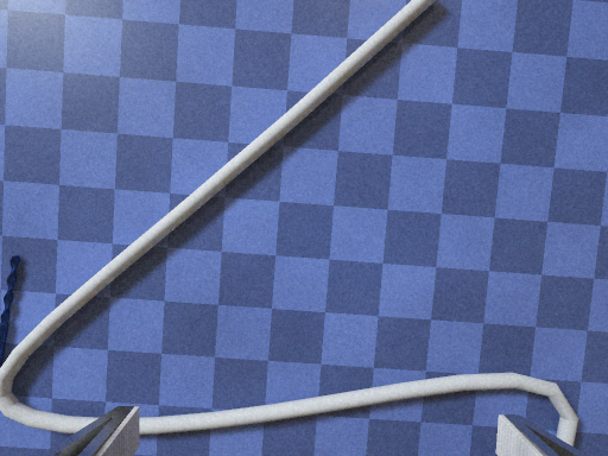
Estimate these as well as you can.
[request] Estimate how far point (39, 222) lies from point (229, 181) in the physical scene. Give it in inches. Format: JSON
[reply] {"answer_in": 3.3}
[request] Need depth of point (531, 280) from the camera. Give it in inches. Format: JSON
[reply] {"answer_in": 6.2}
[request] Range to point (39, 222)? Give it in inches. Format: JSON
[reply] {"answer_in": 6.0}
